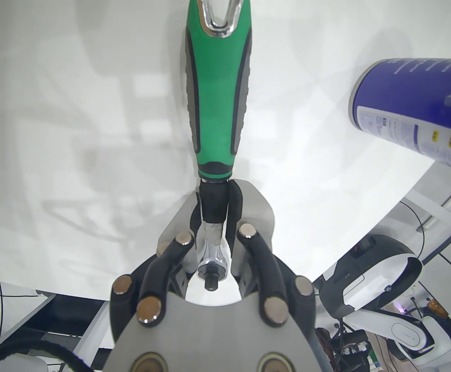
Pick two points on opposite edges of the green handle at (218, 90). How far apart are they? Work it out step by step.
Actual span ~ 6.6 cm
Edges: (218, 31), (218, 180)
Span in pixels = 180 - 31 = 149 px
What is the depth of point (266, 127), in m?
0.109
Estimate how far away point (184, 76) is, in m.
0.091
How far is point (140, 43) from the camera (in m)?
0.082
